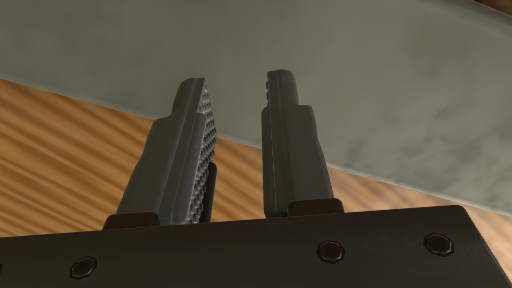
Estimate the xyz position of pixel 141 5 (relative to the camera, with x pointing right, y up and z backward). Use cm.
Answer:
(-6.4, 7.8, -20.2)

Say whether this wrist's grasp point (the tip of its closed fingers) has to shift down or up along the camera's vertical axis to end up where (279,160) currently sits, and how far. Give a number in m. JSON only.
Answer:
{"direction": "down", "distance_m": 0.021}

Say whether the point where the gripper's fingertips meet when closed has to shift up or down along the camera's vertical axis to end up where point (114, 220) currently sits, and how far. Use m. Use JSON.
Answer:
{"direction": "down", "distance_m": 0.035}

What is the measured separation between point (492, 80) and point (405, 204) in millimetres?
144

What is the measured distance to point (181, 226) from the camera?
6.9 cm

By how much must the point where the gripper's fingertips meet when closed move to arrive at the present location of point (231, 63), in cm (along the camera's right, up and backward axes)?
(-0.9, 3.3, -7.1)

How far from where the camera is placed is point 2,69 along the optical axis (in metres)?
0.225

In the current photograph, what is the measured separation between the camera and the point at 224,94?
23.6cm

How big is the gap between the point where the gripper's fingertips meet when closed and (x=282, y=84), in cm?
2.7

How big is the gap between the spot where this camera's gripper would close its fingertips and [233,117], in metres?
0.094

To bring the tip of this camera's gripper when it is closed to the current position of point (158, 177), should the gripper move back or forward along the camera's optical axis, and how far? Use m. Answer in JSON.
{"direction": "back", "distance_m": 0.057}

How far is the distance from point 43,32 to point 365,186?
0.269m

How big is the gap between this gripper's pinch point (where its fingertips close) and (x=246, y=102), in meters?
0.088

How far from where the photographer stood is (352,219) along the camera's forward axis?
0.066 meters

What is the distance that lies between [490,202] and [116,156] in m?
0.311

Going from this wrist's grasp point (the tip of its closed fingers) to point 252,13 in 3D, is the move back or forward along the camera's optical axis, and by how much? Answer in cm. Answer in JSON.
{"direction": "forward", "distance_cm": 5.3}

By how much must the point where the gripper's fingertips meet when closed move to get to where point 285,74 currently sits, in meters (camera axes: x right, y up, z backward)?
(0.018, 0.009, 0.015)

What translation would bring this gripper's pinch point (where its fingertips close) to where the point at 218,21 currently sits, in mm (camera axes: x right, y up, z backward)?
(-15, 53, -55)

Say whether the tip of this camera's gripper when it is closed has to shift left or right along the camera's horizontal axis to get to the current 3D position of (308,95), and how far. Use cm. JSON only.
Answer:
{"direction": "right", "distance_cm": 4.1}

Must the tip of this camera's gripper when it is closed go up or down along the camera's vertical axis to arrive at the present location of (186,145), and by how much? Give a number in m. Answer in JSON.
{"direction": "down", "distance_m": 0.017}
